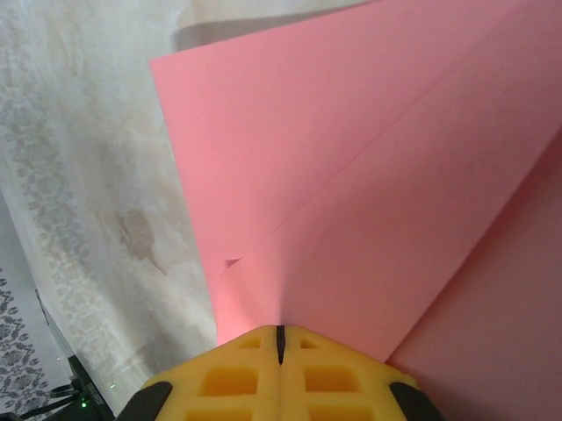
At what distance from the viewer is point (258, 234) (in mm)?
89

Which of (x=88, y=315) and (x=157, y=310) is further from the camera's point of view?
(x=88, y=315)

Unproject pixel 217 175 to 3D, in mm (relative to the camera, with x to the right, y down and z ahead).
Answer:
(-17, -10, 94)

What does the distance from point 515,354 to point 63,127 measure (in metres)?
0.216

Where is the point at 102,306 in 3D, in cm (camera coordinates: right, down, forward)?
(-13.3, 6.9, 25.5)

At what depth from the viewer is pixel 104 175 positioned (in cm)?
16.2

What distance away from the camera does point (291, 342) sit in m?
0.080

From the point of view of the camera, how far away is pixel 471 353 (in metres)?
0.056

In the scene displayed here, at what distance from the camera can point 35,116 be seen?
0.738 feet

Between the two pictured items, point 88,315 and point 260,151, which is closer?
point 260,151

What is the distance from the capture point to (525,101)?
4.4 centimetres

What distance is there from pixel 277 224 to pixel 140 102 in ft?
0.225

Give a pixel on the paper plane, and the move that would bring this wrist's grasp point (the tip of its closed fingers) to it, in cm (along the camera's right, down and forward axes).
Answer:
(351, 174), offset (1.2, -4.3, -2.9)

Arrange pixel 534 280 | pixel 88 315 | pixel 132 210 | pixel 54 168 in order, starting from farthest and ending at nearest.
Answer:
pixel 88 315, pixel 54 168, pixel 132 210, pixel 534 280

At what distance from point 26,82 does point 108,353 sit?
0.720 ft

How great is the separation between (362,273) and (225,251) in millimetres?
48

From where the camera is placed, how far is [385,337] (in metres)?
0.069

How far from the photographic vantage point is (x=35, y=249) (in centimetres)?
44.2
